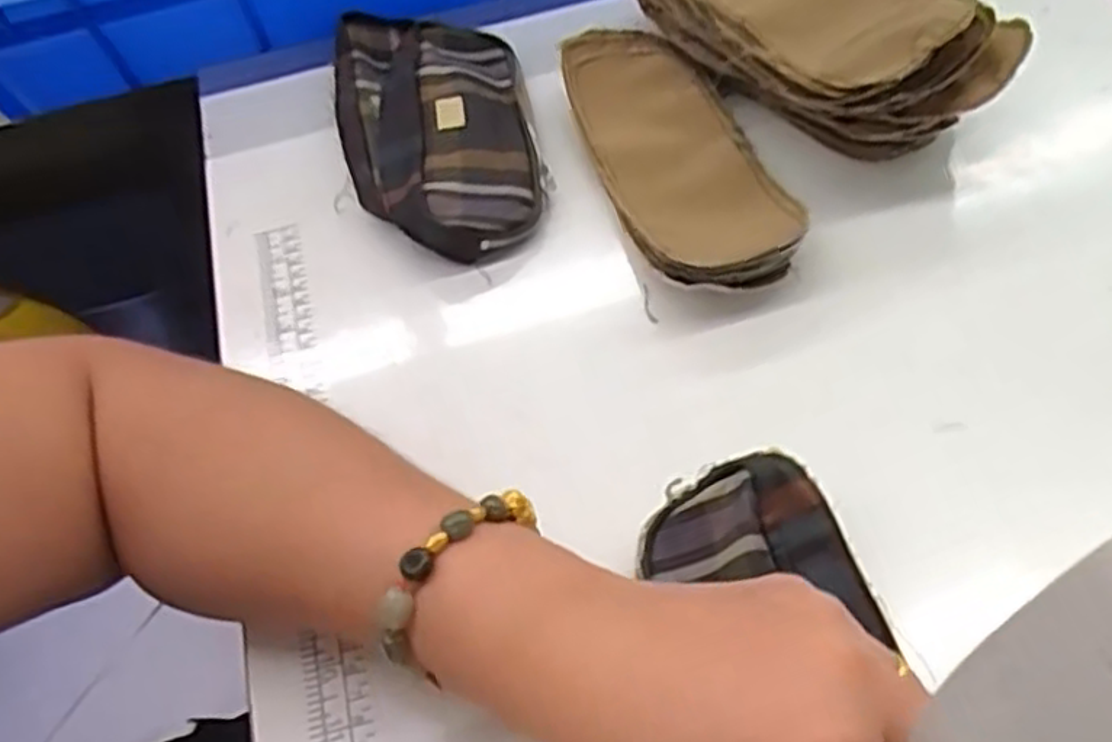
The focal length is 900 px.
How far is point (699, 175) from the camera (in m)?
0.452
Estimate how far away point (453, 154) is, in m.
0.486
